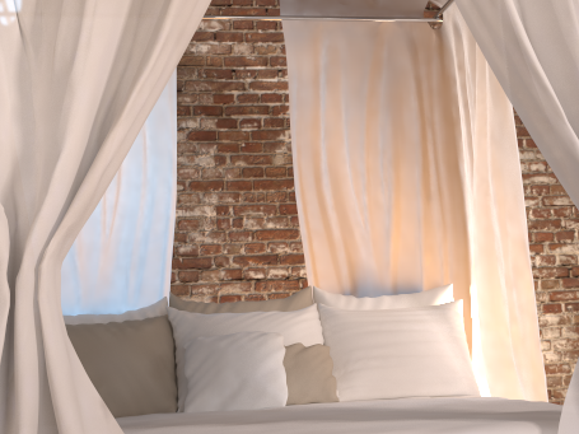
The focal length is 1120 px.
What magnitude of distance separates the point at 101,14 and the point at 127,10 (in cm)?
9

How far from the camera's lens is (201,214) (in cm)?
588

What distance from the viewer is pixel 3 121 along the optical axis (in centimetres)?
235

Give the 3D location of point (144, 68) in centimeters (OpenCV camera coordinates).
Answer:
(-30, -31, 234)

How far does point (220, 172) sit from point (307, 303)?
1.52m

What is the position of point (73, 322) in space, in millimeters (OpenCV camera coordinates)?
(-822, 405, 4414)

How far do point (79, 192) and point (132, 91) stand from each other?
233 mm

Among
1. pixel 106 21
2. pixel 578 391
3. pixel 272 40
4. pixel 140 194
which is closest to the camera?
pixel 106 21

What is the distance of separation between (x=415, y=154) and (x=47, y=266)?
2711 mm

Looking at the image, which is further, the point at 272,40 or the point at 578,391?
the point at 272,40

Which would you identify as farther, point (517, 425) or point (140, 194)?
point (140, 194)

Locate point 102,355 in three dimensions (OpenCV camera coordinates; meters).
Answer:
(-0.67, 0.50, 4.17)

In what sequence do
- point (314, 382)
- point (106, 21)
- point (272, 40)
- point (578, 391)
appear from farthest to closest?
point (272, 40), point (314, 382), point (578, 391), point (106, 21)

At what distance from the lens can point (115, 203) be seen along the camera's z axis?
178 inches

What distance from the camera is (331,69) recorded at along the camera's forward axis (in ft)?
15.6

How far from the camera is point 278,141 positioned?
599cm

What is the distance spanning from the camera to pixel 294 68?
186 inches

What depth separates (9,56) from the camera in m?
2.39

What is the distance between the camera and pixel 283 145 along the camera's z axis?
19.6ft

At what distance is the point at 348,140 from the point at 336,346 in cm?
90

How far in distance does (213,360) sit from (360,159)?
1.14 m

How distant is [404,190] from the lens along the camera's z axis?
475 cm

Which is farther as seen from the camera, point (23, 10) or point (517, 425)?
point (517, 425)
